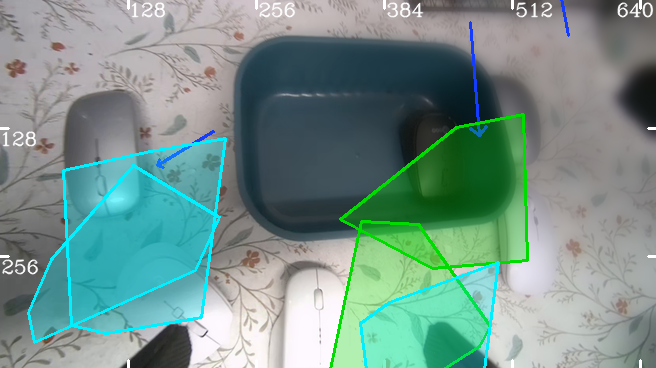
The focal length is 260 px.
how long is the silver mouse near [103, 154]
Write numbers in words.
Eleven centimetres
